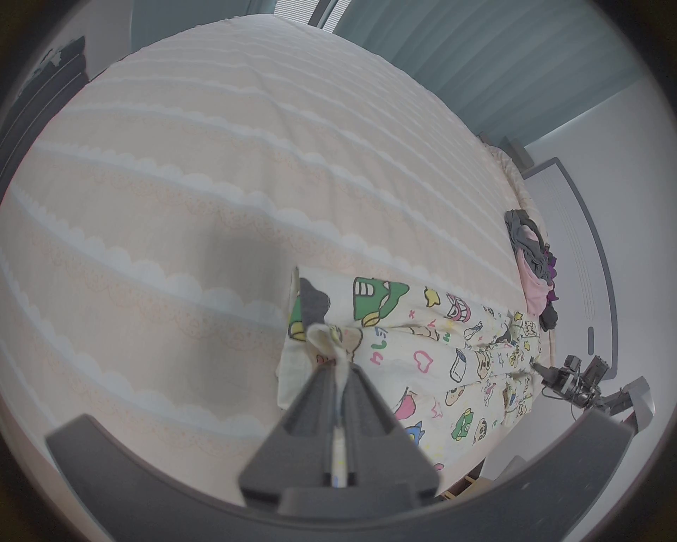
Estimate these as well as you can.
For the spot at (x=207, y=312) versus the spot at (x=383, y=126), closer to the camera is the spot at (x=207, y=312).
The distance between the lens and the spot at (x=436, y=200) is 26.0 cm.
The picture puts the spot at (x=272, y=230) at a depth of 13.1 cm.
